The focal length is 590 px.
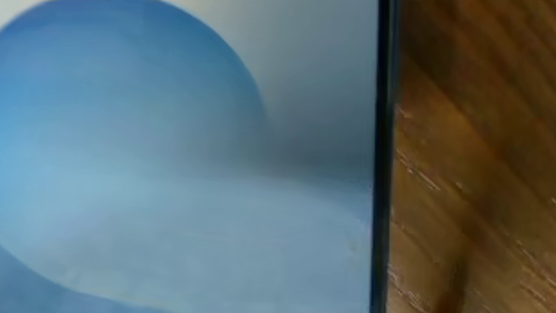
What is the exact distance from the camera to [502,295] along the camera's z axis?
0.107 m

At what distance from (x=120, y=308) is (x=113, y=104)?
3.6 centimetres

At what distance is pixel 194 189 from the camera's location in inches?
3.56

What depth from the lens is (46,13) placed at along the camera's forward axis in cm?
7.9

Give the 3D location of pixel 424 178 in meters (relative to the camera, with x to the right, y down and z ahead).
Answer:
(0.022, 0.003, 0.097)

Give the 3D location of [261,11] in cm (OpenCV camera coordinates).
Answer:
(-0.3, -2.0, 8.3)

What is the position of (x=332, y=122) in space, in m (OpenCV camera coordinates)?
(0.008, -0.005, 0.090)

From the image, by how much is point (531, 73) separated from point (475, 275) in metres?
0.034

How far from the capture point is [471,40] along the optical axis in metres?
0.091

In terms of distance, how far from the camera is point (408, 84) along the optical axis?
0.300ft

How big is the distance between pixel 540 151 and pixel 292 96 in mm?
40

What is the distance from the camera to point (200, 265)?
0.312 ft

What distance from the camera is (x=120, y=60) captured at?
82mm

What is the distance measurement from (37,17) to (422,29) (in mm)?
55

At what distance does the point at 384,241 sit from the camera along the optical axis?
99 millimetres

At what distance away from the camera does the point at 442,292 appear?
105 mm

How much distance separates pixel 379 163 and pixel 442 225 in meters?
0.016

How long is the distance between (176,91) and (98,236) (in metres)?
0.027
